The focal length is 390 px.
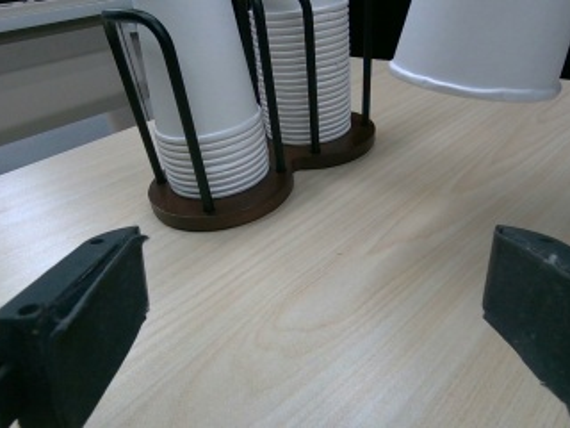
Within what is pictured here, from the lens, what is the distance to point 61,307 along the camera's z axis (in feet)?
0.21

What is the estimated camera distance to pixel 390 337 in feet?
0.56

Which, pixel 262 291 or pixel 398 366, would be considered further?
pixel 262 291

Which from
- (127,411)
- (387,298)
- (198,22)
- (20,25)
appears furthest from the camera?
(20,25)

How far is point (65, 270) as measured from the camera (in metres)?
0.07

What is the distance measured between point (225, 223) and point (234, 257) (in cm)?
3.0

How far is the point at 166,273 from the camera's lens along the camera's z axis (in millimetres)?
221

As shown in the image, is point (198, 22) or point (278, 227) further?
point (278, 227)

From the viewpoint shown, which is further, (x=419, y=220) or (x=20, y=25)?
(x=20, y=25)

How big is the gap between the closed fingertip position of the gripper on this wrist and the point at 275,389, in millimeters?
76

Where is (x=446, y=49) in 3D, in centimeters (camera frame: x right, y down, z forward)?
(6.6, -6.8, 15.8)

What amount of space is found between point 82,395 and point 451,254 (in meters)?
0.19

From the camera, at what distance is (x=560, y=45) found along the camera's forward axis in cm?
15.2

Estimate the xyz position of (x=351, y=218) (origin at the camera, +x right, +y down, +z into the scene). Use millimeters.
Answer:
(43, 3, 246)

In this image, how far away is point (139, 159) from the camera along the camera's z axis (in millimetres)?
362

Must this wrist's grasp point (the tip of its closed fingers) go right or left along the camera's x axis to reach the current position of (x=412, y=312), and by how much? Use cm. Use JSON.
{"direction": "right", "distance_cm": 5.0}

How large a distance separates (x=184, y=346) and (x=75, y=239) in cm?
13.4

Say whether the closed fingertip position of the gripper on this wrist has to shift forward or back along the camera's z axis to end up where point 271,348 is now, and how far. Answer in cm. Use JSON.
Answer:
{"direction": "forward", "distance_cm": 5.8}

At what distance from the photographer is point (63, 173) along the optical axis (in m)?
0.35

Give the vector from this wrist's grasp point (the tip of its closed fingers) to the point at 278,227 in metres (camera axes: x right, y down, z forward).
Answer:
(-0.014, 0.001, 0.133)

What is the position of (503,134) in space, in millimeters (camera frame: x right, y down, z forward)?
(183, -66, 322)

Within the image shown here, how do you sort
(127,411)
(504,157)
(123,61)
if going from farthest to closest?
1. (504,157)
2. (123,61)
3. (127,411)

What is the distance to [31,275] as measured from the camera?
0.767 ft

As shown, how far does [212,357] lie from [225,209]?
10.3 cm

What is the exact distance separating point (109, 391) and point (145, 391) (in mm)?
16

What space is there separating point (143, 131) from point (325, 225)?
0.14 m

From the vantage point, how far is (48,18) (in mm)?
1283
